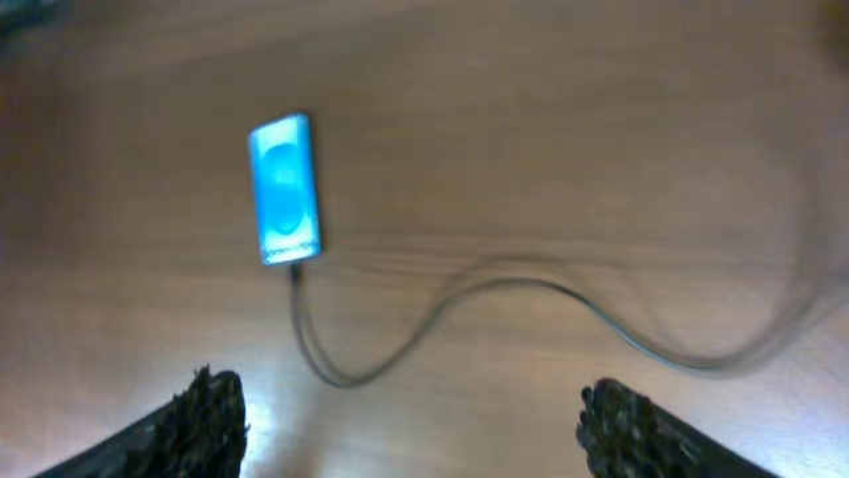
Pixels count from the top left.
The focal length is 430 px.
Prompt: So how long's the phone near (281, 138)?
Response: 159 mm.

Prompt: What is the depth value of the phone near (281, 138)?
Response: 481 mm.

